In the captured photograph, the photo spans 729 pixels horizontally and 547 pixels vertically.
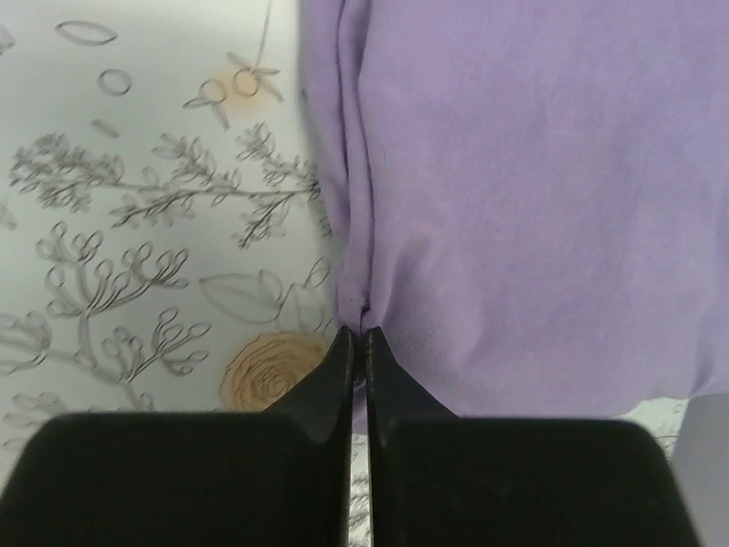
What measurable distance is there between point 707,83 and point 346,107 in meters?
0.163

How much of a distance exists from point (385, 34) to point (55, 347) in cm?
12.6

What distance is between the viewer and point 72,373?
122 mm

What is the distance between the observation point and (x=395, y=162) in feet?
0.453

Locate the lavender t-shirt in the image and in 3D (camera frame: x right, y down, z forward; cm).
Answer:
(524, 205), at (5.9, -2.7, 16.6)

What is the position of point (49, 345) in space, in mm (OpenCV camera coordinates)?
(-84, 18, 118)

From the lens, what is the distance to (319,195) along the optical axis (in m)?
0.137

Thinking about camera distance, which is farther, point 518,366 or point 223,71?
point 518,366

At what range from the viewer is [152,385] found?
0.433 ft

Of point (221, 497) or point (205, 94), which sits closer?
point (221, 497)

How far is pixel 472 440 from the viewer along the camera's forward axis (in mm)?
33

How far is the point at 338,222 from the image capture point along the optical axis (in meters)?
0.139

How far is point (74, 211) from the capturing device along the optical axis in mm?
112

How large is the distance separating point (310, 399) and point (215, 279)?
6.0 cm

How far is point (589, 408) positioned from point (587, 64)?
0.483 feet

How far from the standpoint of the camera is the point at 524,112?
15.5 cm

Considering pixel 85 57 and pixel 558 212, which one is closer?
pixel 85 57

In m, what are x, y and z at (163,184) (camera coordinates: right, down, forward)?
(-0.054, -0.025, 0.119)
